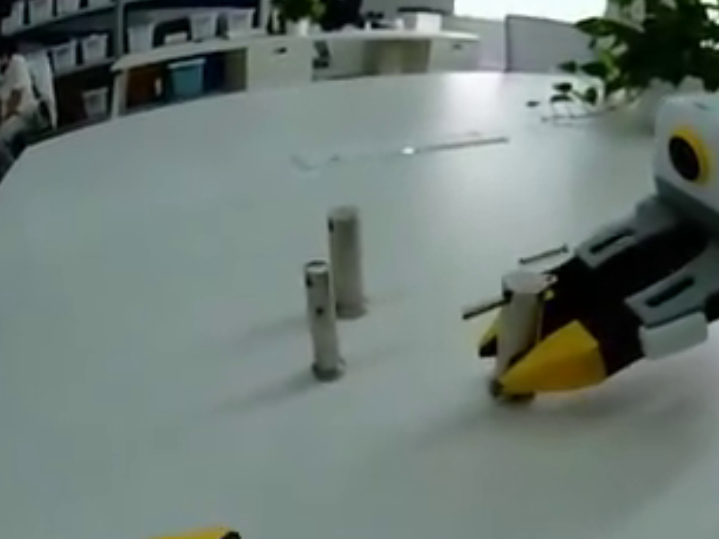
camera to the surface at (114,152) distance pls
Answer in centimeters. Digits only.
69.9
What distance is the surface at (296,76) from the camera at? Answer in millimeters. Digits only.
2898
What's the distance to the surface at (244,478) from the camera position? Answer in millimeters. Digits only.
207
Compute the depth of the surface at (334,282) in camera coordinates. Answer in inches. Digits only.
11.8
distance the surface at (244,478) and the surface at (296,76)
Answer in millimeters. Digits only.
2991
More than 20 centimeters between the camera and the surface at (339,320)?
Yes
